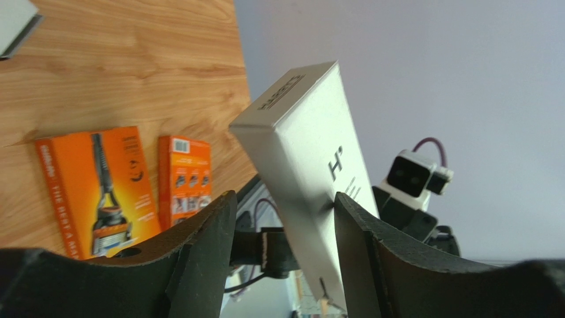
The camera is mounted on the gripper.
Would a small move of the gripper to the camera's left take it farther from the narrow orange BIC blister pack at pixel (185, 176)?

no

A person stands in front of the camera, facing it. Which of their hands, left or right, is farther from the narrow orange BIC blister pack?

left

